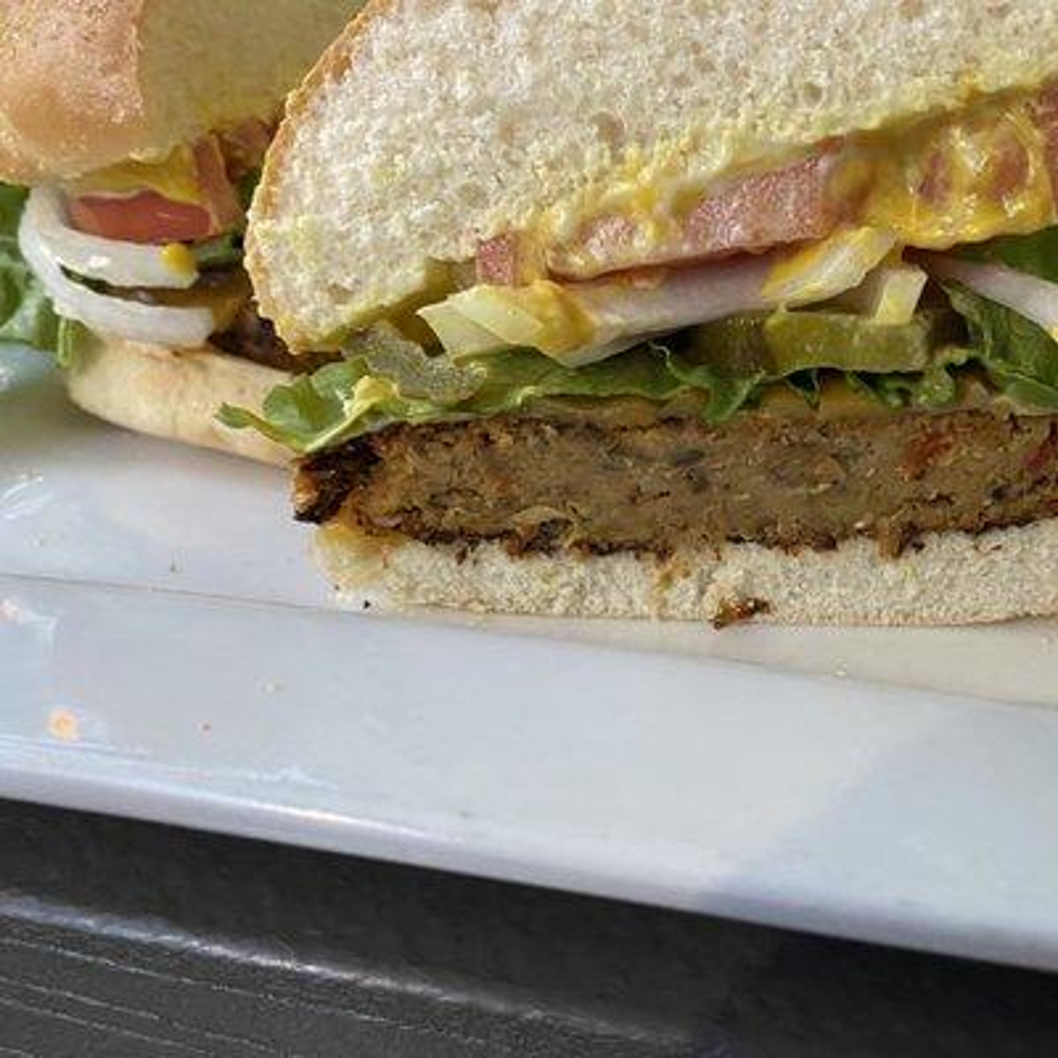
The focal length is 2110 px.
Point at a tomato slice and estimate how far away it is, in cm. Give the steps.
Pixel: (165, 210)
Endpoints: (75, 226), (236, 194)
Size in pixels = √((236 − 75)² + (226 − 194)²) = 164 px
Physical size ≈ 2.5 cm
Depth = focal length × physical size ÷ size in pixels = 2110 × 2.5 ÷ 164 = 32.2 cm
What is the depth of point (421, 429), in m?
0.28
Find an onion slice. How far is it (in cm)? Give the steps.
Pixel: (649, 300)
Endpoints: (437, 331), (887, 252)
Size in pixels = √((887 − 437)² + (331 − 252)²) = 457 px
Physical size ≈ 5.8 cm
Depth = focal length × physical size ÷ size in pixels = 2110 × 5.8 ÷ 457 = 26.8 cm
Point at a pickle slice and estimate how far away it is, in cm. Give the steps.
Pixel: (813, 342)
Endpoints: (689, 345), (935, 342)
Size in pixels = √((935 − 689)² + (345 − 342)²) = 246 px
Physical size ≈ 3.1 cm
Depth = focal length × physical size ÷ size in pixels = 2110 × 3.1 ÷ 246 = 26.6 cm
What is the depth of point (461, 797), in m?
0.23
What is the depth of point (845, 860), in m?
0.22
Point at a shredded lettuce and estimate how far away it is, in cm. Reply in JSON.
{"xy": [665, 368], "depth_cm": 27.5}
